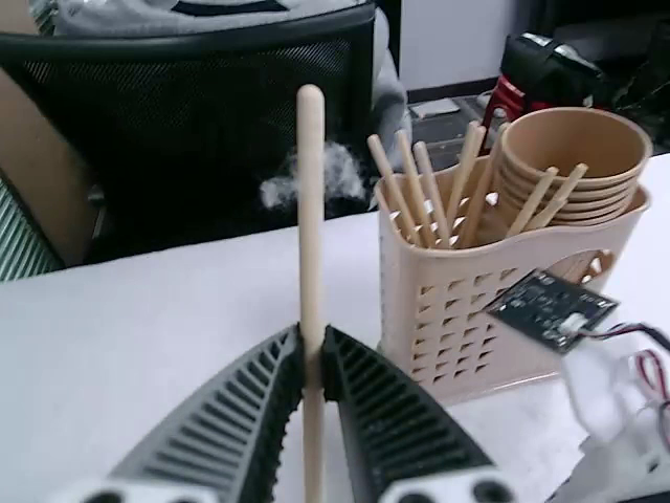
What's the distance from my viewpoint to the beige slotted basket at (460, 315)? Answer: The beige slotted basket at (460, 315) sits about 272 mm away.
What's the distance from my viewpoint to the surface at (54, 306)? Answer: The surface at (54, 306) sits about 444 mm away.
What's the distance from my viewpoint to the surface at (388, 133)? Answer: The surface at (388, 133) sits about 684 mm away.
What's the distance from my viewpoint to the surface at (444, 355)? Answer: The surface at (444, 355) sits about 298 mm away.
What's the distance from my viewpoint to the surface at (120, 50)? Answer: The surface at (120, 50) sits about 499 mm away.
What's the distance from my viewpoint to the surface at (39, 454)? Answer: The surface at (39, 454) sits about 331 mm away.
